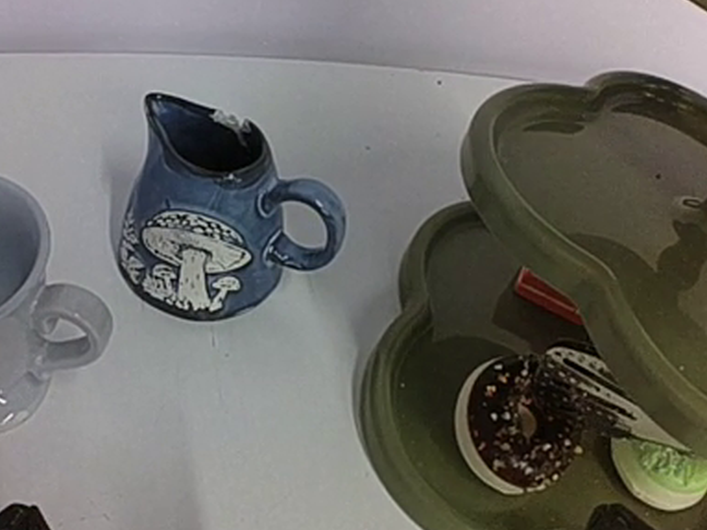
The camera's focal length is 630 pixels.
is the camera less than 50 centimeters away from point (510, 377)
Yes.
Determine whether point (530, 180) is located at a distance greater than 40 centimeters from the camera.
No.
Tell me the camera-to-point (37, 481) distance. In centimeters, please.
Relative to the camera, point (37, 481) sits at a depth of 24.4 centimeters.
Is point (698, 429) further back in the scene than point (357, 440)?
No.
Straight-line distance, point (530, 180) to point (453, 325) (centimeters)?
A straight line from point (530, 180) to point (453, 325) would be 12.3 centimeters long.
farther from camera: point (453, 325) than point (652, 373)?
Yes.
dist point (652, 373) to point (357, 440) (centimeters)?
Point (652, 373) and point (357, 440) sit about 15.6 centimeters from each other.
